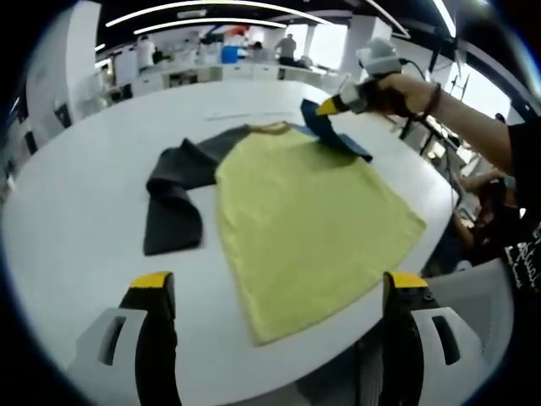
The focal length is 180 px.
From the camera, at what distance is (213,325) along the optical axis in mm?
141

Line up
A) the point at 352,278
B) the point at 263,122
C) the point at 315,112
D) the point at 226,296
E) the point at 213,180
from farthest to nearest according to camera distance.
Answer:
the point at 263,122 > the point at 315,112 > the point at 213,180 > the point at 352,278 > the point at 226,296

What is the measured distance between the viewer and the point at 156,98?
1.958 ft

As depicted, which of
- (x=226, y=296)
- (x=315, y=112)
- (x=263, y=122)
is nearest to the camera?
(x=226, y=296)

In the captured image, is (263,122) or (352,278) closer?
(352,278)

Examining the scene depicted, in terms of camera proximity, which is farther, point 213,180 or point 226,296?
point 213,180

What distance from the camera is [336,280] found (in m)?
0.19

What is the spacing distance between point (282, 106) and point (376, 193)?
46.8cm

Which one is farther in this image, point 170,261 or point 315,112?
point 315,112

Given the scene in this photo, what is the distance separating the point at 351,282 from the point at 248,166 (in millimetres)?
249

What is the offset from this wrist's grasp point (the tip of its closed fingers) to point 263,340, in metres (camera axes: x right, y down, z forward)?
(-0.011, 0.090, 0.013)

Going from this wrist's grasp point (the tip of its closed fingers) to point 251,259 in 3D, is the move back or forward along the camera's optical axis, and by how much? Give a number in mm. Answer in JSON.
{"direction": "forward", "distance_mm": 77}

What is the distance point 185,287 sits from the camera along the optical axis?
163mm

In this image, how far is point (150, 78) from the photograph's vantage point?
4.343ft

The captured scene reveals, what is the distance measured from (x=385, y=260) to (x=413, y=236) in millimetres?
102

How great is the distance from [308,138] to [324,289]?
351 millimetres

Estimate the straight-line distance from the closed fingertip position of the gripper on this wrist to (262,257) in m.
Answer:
0.08

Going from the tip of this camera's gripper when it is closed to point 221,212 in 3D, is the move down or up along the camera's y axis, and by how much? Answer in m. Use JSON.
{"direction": "up", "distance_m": 0.031}

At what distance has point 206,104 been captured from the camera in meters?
0.54

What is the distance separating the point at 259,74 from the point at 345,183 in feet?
7.75

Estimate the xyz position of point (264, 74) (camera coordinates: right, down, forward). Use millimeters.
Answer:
(-177, -1695, 2016)

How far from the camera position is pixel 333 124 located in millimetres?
545

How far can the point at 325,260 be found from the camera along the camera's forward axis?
0.21 metres

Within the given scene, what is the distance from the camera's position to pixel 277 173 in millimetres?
312

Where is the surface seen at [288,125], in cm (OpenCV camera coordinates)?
(3.1, -19.6, 45.4)

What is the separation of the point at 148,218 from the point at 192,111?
427mm

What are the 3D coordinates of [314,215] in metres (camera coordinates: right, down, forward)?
(0.056, 0.024, 0.260)
